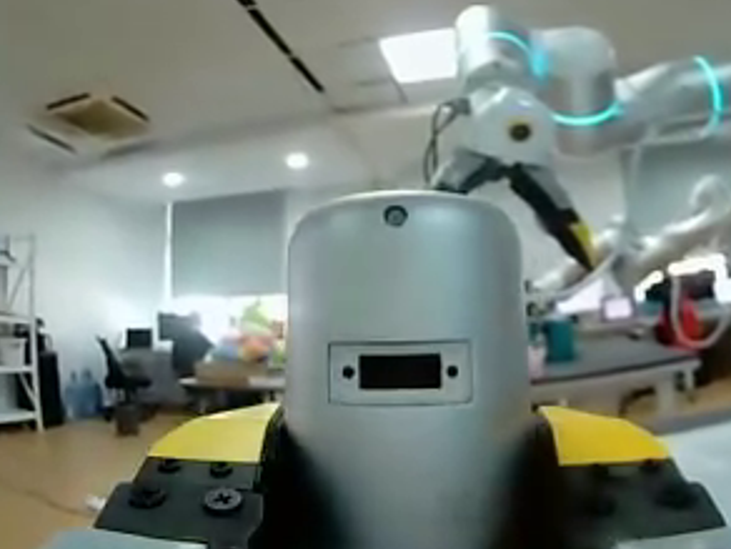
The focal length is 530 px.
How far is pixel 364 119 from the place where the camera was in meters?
4.068

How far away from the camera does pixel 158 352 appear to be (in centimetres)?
517.0

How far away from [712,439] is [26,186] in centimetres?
537.2

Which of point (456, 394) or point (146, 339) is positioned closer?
point (456, 394)

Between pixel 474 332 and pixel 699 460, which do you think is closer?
pixel 474 332

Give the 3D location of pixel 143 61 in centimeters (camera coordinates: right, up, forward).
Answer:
(-148.4, 131.9, 305.3)

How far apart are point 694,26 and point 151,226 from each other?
5.714 m

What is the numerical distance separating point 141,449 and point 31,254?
6.638ft

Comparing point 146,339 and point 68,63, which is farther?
point 146,339

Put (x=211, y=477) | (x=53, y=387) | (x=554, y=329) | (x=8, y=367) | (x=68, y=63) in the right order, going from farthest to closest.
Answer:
1. (x=53, y=387)
2. (x=8, y=367)
3. (x=68, y=63)
4. (x=554, y=329)
5. (x=211, y=477)

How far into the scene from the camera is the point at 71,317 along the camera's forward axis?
4757 millimetres

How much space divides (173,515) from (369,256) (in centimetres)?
5.6

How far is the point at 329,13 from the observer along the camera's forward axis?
274.4cm

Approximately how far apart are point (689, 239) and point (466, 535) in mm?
1671

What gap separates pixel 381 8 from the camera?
2716 mm

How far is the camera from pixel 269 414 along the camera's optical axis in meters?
0.105

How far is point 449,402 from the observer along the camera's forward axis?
0.089 metres

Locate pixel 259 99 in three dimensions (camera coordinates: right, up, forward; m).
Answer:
(-0.818, 1.285, 3.770)

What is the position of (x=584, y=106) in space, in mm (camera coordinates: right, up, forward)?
(277, 207, 606)

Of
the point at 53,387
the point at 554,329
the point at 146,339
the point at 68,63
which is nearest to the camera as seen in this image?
the point at 554,329

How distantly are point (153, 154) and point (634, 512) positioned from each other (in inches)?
195.58

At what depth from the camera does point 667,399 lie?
4.516ft

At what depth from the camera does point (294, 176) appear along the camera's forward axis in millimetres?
5234
